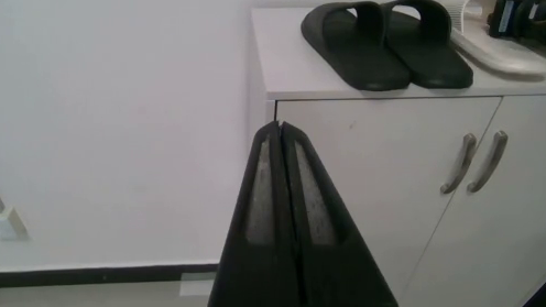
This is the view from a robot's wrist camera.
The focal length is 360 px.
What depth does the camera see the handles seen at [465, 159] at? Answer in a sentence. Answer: The estimated depth of the handles seen at [465, 159] from the camera is 42.3 cm.
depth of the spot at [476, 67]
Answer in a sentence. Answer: The spot at [476, 67] appears at a camera distance of 41.0 cm.
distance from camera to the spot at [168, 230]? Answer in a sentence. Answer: Along the camera's viewing axis, the spot at [168, 230] is 82.3 cm out.
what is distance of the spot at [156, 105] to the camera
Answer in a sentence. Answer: By my estimate, the spot at [156, 105] is 62.4 cm from the camera.
